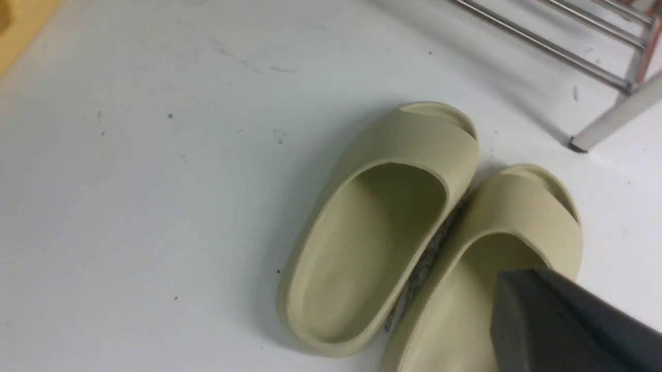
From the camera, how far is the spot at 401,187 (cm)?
39.3
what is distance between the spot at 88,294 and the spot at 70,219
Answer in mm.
69
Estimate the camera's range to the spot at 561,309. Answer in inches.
3.5
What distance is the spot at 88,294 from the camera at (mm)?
376
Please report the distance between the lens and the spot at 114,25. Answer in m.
0.483
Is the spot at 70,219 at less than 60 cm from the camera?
Yes
